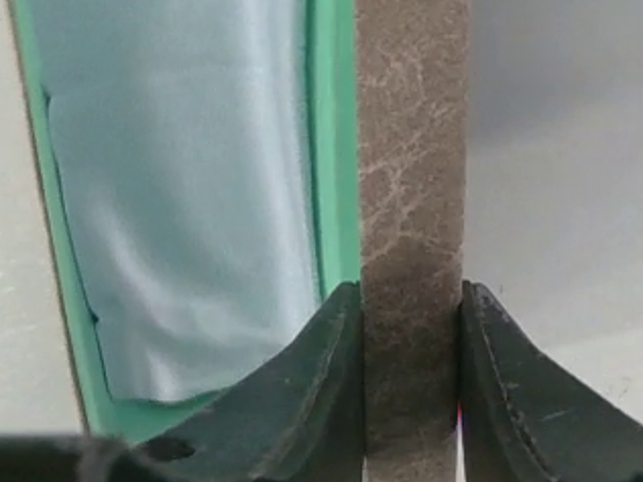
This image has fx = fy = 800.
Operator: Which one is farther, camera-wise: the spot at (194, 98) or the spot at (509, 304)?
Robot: The spot at (509, 304)
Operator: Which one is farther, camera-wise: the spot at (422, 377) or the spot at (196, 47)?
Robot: The spot at (196, 47)
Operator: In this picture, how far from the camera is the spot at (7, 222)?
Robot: 8.4 inches
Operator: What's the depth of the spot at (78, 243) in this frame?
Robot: 8.3 inches
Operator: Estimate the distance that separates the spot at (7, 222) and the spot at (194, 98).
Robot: 2.3 inches
